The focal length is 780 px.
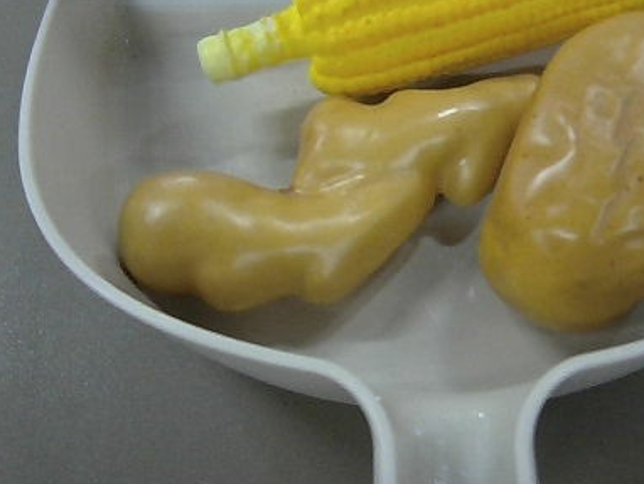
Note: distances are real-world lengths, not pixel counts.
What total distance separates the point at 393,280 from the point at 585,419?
0.069 m

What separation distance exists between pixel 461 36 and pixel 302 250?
0.080 metres

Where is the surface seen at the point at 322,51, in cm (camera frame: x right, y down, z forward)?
(0.0, -5.5, 22.7)

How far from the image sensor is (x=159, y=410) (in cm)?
24.0

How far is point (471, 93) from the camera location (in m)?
0.213

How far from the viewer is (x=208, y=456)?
23.2cm

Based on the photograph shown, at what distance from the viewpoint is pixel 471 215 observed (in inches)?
8.90

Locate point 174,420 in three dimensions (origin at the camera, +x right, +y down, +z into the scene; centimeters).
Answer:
(-4.3, 5.3, 23.8)

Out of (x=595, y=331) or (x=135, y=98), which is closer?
(x=595, y=331)

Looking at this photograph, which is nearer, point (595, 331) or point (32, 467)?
point (595, 331)

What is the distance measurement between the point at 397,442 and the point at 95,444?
4.96 inches

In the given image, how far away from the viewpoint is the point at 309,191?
21.1 centimetres

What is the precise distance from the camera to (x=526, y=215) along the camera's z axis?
0.181 m

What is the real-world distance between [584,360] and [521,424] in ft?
0.062

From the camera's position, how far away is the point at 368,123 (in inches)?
8.50

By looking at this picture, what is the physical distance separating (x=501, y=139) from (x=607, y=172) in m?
0.041

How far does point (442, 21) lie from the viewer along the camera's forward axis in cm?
22.2

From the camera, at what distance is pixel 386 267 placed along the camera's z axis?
224mm

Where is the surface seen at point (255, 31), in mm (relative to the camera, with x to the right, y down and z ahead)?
(-19, -61, 230)

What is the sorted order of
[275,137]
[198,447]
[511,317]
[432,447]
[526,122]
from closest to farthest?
[432,447], [526,122], [511,317], [198,447], [275,137]

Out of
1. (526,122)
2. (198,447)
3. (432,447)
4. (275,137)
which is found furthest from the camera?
(275,137)

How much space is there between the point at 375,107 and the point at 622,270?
85 mm

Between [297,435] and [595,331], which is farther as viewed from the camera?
[297,435]
